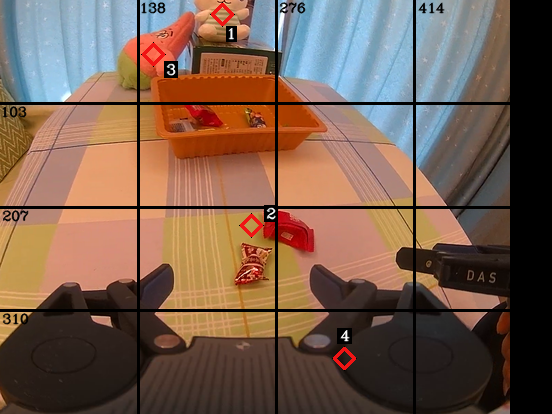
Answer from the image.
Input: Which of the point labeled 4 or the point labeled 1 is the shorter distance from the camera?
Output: The point labeled 4.
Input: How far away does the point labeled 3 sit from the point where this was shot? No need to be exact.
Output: 473mm.
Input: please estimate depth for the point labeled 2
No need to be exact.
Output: 310mm.
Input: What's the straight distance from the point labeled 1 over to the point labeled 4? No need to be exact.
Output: 593mm.
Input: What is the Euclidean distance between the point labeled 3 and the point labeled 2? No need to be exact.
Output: 461mm.
